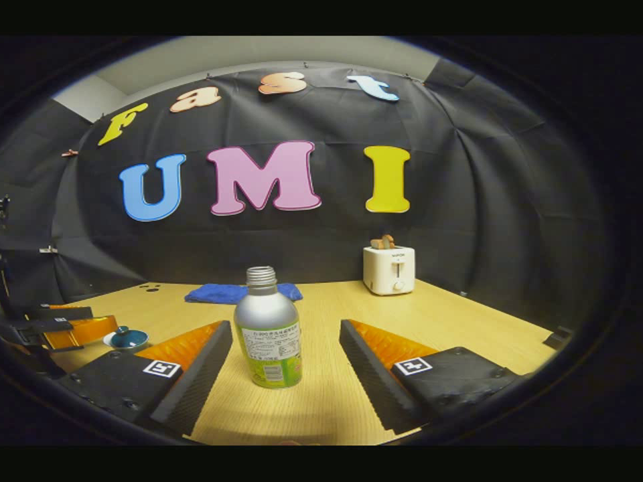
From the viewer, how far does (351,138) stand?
721mm

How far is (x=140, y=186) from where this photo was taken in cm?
64.1

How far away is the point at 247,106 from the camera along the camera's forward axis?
0.689 m

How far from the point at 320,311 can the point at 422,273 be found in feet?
1.620

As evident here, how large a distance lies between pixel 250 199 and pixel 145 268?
1.822 ft

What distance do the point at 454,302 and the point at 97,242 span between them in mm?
1300

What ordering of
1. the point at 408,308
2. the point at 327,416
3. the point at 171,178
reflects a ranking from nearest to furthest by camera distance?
the point at 327,416
the point at 408,308
the point at 171,178

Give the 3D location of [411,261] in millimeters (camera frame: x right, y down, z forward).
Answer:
(255, 57, 579)

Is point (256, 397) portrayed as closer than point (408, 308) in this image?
Yes

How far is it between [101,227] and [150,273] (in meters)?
0.336

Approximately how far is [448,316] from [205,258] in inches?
30.49

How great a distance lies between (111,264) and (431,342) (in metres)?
1.115

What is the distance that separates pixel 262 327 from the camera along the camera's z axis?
17.9 cm

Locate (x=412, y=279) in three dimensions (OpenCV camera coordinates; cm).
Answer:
(26.8, 11.5, 58.8)

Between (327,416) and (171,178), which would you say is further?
(171,178)

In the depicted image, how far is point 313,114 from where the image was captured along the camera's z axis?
709 millimetres

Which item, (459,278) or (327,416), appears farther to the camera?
(459,278)

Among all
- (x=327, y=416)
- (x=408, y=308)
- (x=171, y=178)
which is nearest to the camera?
(x=327, y=416)

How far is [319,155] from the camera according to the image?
2.339ft

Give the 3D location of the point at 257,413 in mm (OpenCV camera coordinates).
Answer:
(-52, 194, 147)

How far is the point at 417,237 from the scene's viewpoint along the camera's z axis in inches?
29.97

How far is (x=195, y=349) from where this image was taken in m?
0.090

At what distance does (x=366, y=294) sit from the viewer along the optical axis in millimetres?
611
